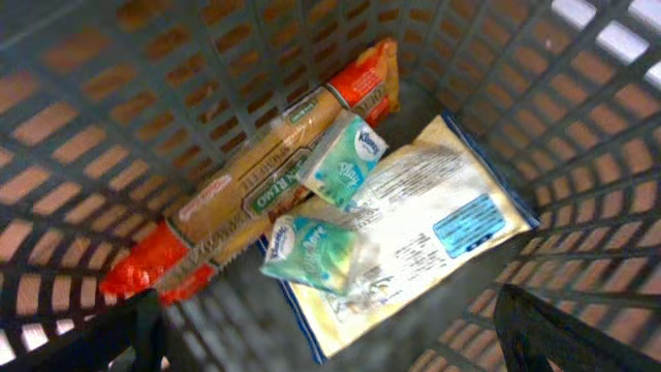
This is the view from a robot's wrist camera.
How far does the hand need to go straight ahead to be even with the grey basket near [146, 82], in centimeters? 12.5 centimeters.
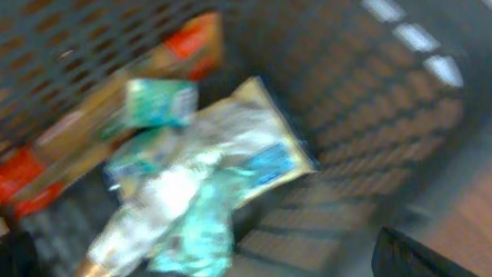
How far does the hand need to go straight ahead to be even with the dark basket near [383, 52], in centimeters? 23.9 centimeters.
